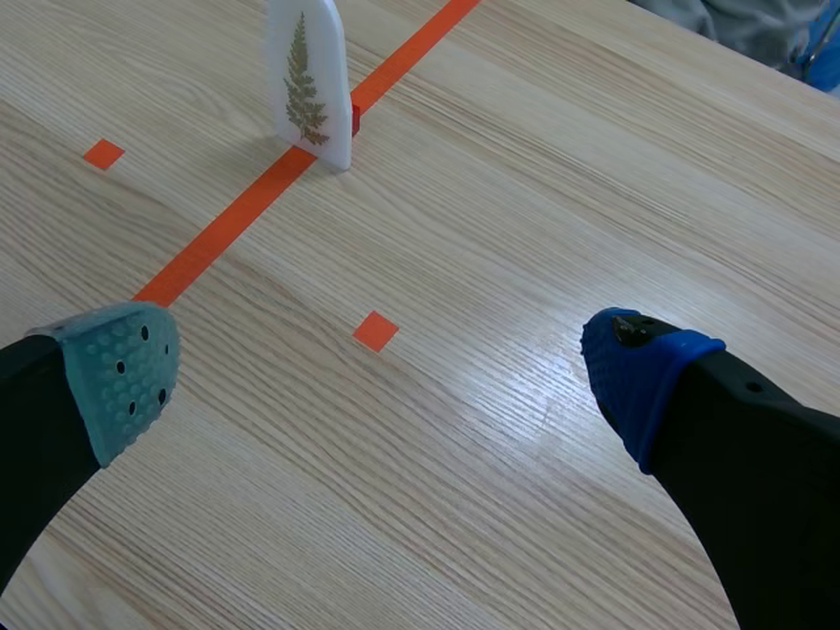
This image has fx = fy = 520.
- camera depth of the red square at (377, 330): 30.3 cm
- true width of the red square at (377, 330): 2.0 cm
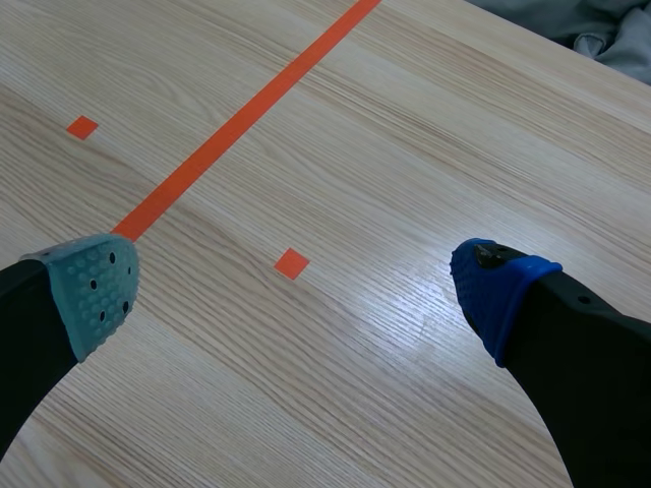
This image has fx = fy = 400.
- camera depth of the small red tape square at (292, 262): 30.5 cm
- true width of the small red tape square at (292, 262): 2.0 cm
